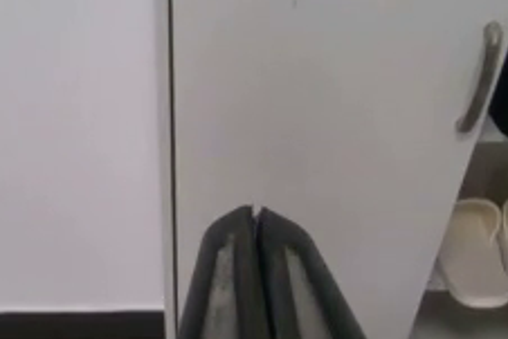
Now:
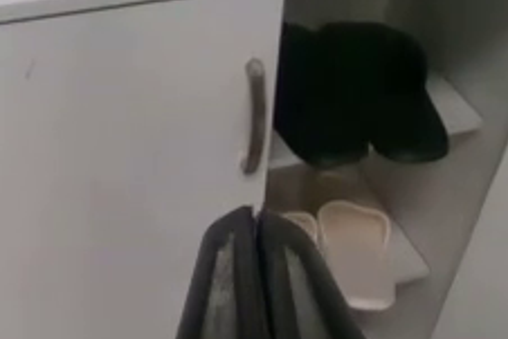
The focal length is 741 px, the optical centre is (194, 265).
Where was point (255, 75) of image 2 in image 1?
[490, 40]
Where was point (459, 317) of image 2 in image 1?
out of view
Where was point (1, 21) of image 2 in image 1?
out of view
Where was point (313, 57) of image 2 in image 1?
out of view
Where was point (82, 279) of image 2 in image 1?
[288, 206]
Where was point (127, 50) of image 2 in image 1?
out of view
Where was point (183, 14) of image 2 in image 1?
out of view
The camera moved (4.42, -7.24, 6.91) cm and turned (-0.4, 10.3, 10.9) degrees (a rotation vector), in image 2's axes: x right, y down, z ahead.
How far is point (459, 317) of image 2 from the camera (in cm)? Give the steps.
In image 1: out of view, so can't triangulate
Depth ≈ 82.8 cm
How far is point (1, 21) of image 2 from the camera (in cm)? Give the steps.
In image 1: out of view, so can't triangulate
Depth ≈ 42.4 cm
